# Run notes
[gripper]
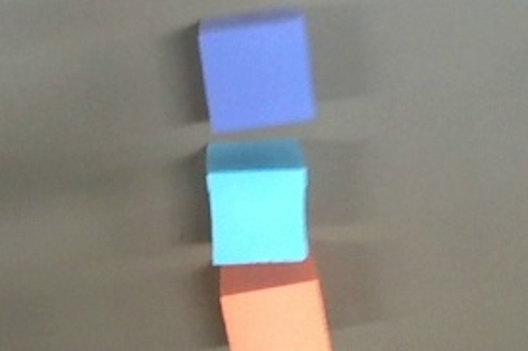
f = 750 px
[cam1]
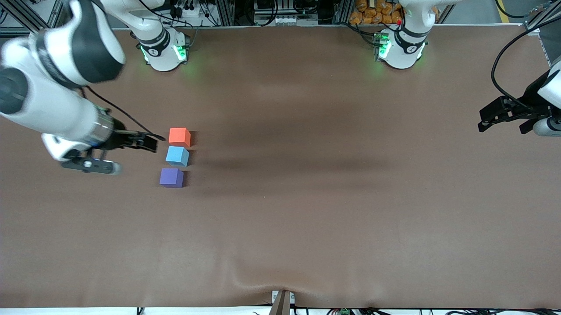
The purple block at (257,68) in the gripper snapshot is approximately 6.3 cm in width.
